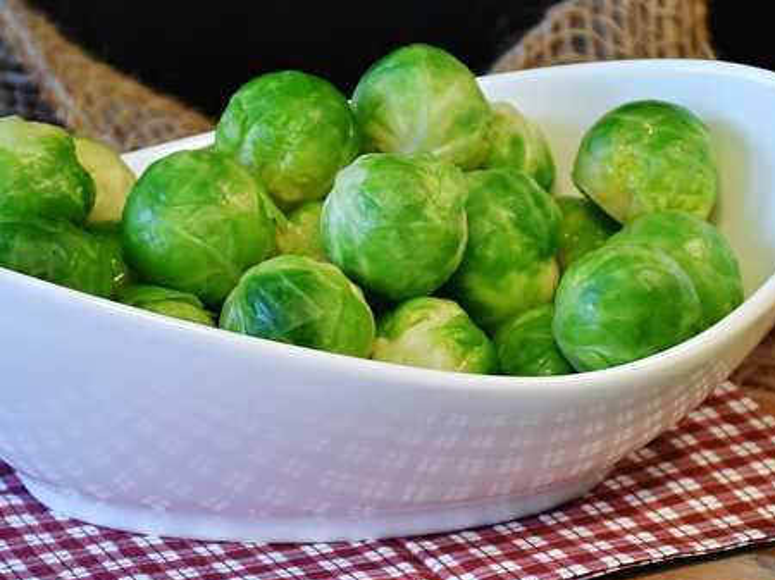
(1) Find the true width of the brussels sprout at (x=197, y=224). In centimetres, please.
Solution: Somewhere near 3.6 cm.
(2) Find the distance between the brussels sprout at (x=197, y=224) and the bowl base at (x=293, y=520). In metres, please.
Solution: Straight line: 0.073 m.
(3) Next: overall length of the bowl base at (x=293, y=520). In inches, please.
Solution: I make the bowl base at (x=293, y=520) about 5.2 in.
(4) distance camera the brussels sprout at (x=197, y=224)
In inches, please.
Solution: Approximately 24.1 in.
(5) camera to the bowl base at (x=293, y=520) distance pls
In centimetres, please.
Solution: 61.0 cm, roughly.
